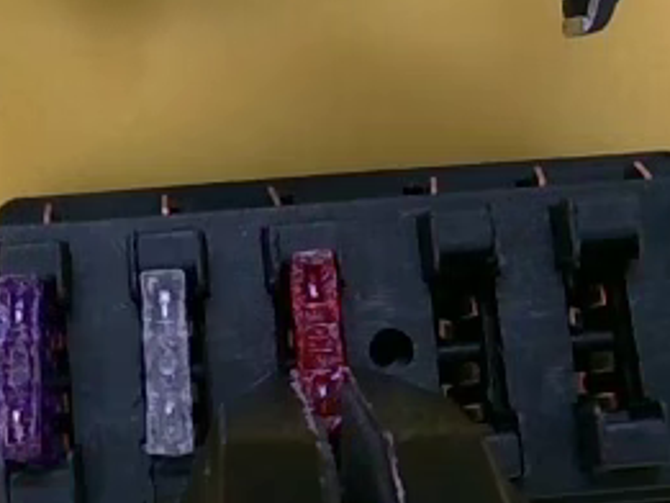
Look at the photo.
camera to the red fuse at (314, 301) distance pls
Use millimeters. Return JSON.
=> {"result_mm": 109}
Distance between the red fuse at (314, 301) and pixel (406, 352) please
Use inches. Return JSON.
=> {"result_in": 0.5}
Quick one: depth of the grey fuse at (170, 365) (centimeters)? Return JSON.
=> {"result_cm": 10.5}
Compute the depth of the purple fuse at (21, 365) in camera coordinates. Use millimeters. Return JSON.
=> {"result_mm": 103}
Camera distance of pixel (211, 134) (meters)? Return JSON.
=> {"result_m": 0.143}
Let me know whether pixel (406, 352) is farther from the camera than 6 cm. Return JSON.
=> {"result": true}
